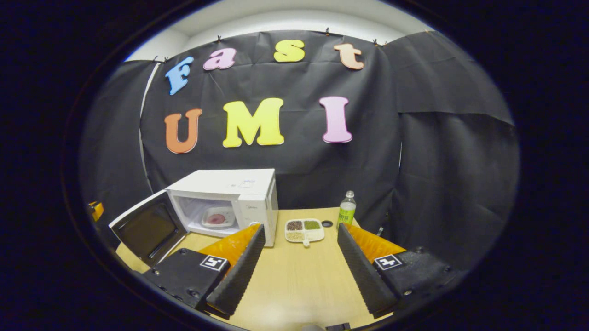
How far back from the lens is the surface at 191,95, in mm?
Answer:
623 millimeters.
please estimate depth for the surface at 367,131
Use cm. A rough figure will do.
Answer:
77 centimeters.
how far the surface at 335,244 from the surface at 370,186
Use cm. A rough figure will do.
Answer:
54 centimeters.
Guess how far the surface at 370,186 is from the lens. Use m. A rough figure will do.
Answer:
0.86 meters.
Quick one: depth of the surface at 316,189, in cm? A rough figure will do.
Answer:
84 centimeters.
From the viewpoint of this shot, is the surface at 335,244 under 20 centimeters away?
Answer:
No.
